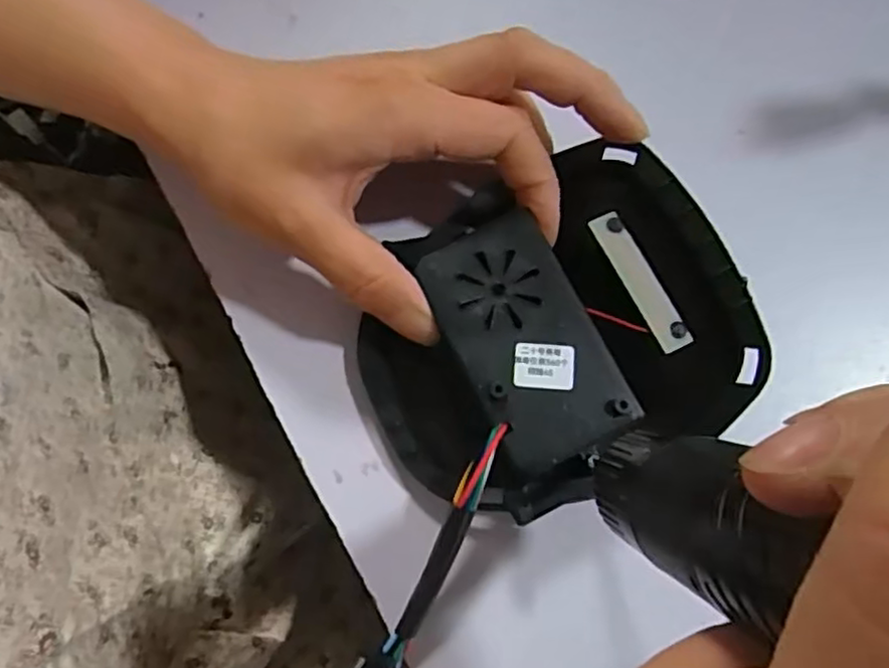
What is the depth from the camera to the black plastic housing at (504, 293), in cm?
24.7
